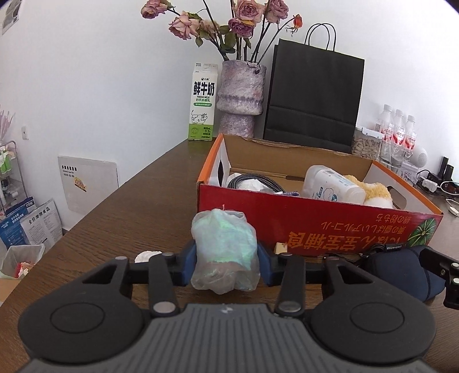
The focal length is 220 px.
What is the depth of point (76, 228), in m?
0.210
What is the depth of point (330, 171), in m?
0.266
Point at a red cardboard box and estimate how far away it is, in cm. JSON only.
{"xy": [330, 226], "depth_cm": 18.9}
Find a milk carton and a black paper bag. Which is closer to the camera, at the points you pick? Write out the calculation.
Milk carton: at (202, 103), depth ≈ 57.2 cm
Black paper bag: at (312, 94), depth ≈ 50.4 cm
Comparison: 50.4 < 57.2
Answer: black paper bag
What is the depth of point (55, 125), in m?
0.780
